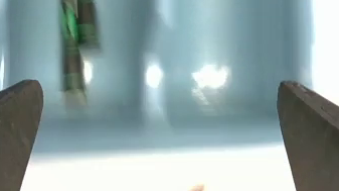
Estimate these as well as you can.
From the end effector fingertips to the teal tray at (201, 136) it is 0.148 meters.
